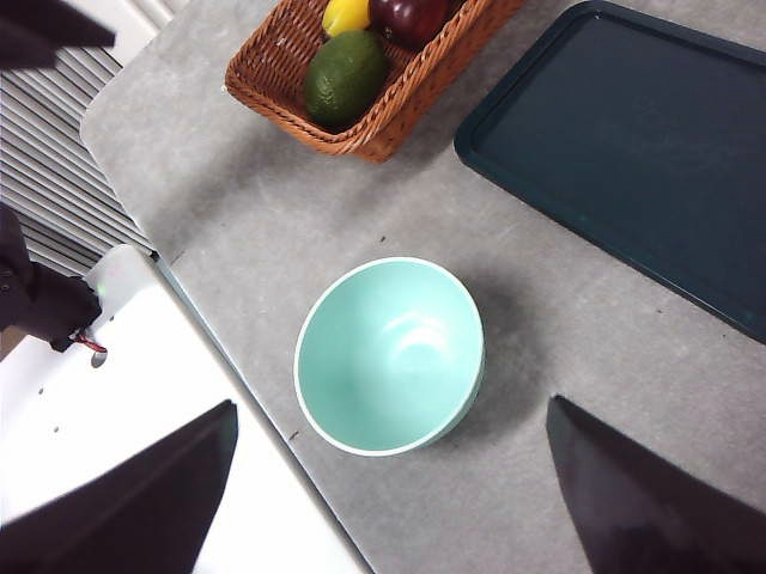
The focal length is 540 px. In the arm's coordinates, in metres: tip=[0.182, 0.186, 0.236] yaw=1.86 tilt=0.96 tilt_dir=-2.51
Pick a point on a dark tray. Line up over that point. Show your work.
Dark tray: pixel (624, 128)
Going straight down, the gripper lands at: (559, 517)
Gap right in the picture ≈ 0.080 m
Gap up in the picture ≈ 0.240 m
Picture right, in the arm's axes = (cos(yaw), sin(yaw)) = (cos(1.86), sin(1.86)) = (-0.285, 0.958)
Picture up, in the arm's axes = (-sin(yaw), cos(yaw)) = (-0.958, -0.285)
Move = gap right × picture right + gap up × picture up = 0.080 × (-0.285, 0.958) + 0.240 × (-0.958, -0.285) = (-0.253, 0.008) m
Target = tip + move = (0.182, 0.186) + (-0.253, 0.008) = (-0.071, 0.194) m
Length of the move = √((-0.253)² + 0.008²) = 0.253 m
Lined up already (within 0.02 m)? 0.253 ≥ 0.02, so no
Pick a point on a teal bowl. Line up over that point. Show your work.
Teal bowl: pixel (389, 352)
Going straight down, the gripper lands at: (559, 517)
Gap right in the picture ≈ -0.096 m
Gap up in the picture ≈ 0.106 m
Picture right, in the arm's axes = (cos(yaw), sin(yaw)) = (cos(1.86), sin(1.86)) = (-0.285, 0.958)
Picture up, in the arm's axes = (-sin(yaw), cos(yaw)) = (-0.958, -0.285)
Move = gap right × picture right + gap up × picture up = -0.096 × (-0.285, 0.958) + 0.106 × (-0.958, -0.285) = (-0.074, -0.122) m
Target = tip + move = (0.182, 0.186) + (-0.074, -0.122) = (0.108, 0.064) m
Length of the move = √((-0.074)² + (-0.122)²) = 0.143 m
Lined up already (within 0.02 m)? 0.143 ≥ 0.02, so no
